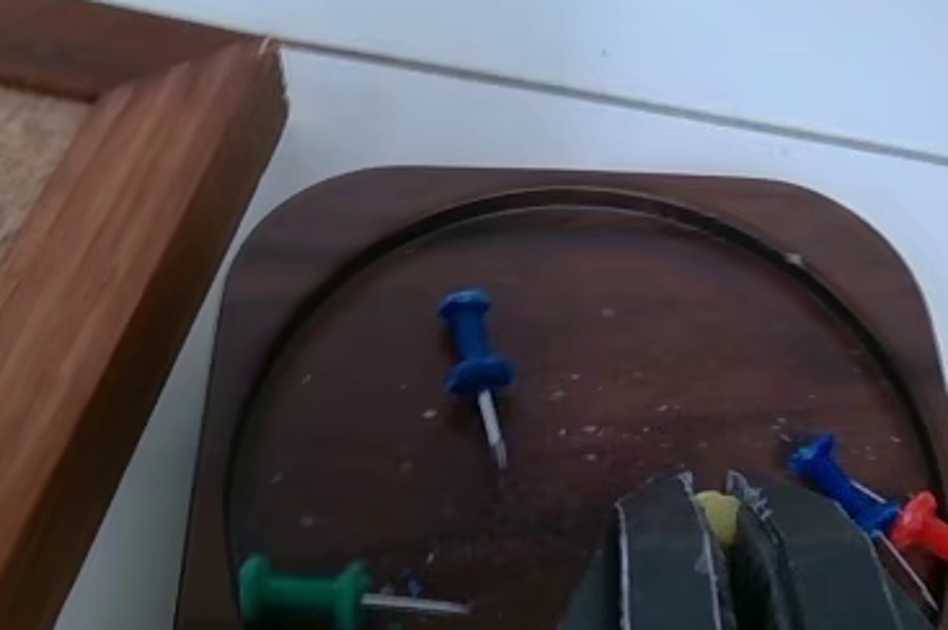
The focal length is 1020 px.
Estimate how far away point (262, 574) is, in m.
0.12
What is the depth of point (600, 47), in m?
0.18
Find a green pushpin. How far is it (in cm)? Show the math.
Position in the image: (269, 595)
Endpoints: (239, 591), (469, 609)
Span in the image = √((469 - 239)² + (609 - 591)²) = 231 px
True span ≈ 2.6 cm
Distance from the camera = focal length · true span / span in the image = 1020 · 2.6 / 231 = 11.5 cm
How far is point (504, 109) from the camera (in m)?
0.17
